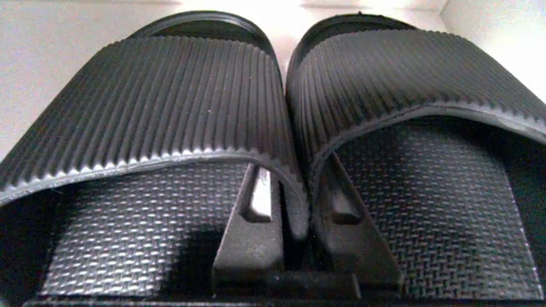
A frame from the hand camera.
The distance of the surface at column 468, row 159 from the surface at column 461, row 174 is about 12 mm.
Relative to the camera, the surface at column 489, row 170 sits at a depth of 157 mm.
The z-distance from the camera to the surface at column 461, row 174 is 157 mm.
